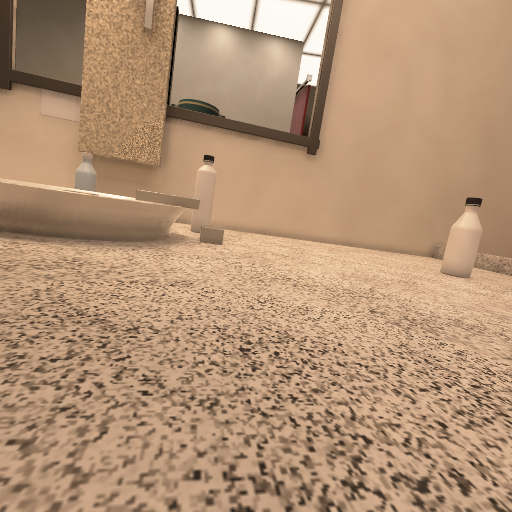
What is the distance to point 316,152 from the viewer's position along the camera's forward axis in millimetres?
1146

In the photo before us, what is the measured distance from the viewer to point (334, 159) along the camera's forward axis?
1167 millimetres

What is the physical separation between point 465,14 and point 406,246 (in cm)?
98.0

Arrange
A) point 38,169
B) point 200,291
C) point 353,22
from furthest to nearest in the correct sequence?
1. point 353,22
2. point 38,169
3. point 200,291

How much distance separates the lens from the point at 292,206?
1164mm

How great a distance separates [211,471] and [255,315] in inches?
5.63

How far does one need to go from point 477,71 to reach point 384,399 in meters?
1.659

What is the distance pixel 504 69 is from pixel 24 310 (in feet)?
6.098

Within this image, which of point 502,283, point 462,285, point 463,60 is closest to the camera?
point 462,285

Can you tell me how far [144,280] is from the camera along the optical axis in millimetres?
278

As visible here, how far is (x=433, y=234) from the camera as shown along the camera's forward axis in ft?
4.371

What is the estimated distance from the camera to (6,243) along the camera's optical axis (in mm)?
342

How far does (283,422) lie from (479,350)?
0.204 meters

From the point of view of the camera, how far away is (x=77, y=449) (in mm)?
89

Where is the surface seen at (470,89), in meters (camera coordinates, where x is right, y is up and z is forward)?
(0.936, 0.727, 1.240)

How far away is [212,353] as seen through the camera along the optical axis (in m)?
0.160

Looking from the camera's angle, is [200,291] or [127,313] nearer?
[127,313]

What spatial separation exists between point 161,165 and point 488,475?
110.2 cm

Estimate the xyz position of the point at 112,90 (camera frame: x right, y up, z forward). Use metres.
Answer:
(-0.455, 0.524, 0.900)

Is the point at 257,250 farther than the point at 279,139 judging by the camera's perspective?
No

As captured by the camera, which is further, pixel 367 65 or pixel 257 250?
pixel 367 65

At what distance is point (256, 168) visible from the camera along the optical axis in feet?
3.631

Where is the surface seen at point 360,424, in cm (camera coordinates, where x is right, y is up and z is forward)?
(4.4, -7.1, 12.0)
